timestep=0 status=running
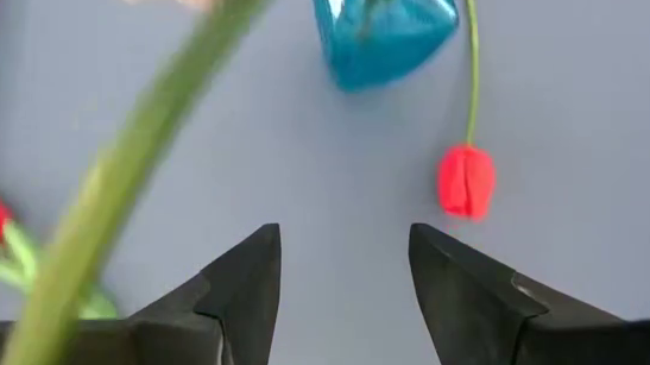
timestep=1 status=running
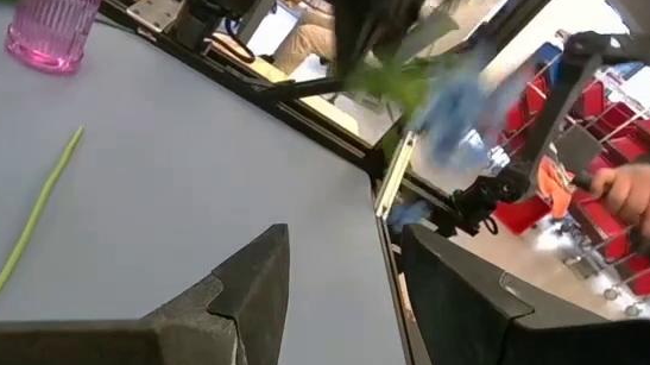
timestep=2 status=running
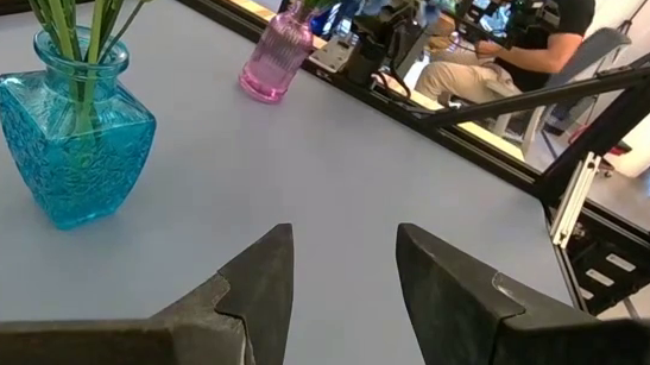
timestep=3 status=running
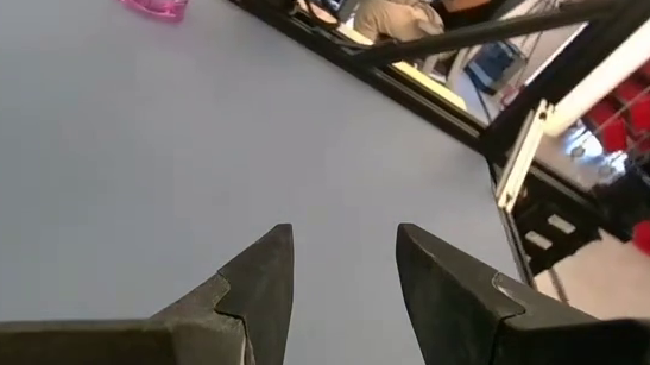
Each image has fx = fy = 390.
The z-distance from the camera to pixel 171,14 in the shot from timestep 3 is 14 inches.
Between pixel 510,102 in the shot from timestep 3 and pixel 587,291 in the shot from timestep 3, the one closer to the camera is pixel 510,102 in the shot from timestep 3.
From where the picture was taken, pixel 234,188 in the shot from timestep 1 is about 17 inches away.
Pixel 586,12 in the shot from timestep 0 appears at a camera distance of 12 inches.
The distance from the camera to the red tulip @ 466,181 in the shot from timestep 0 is 10 inches.
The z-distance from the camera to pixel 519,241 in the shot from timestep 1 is 157 inches.
